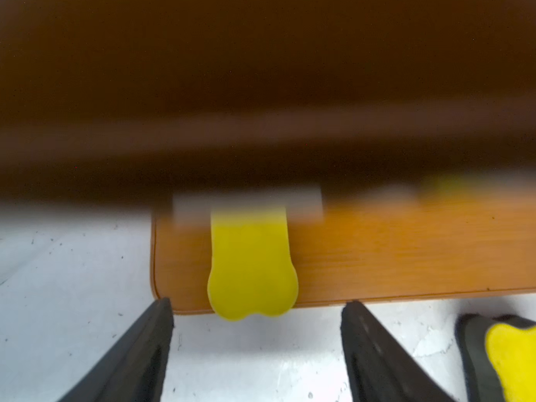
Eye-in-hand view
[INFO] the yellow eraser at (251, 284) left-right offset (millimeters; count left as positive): +4
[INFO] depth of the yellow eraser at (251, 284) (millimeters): 115
